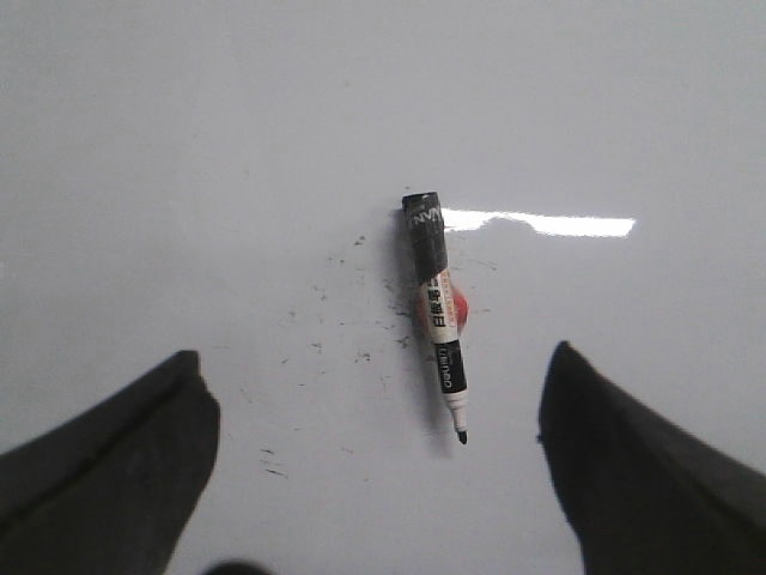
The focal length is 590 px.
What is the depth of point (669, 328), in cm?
34.4
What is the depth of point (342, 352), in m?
0.35
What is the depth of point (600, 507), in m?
0.09
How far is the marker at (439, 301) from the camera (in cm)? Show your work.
Actual size ≈ 13.6 cm
Endpoints: (419, 194), (466, 434)
Size in the image = √((466 − 419)² + (434 − 194)²) = 245 px
Depth = focal length × actual size ÷ size in the image = 590 × 13.6 ÷ 245 = 32.8 cm
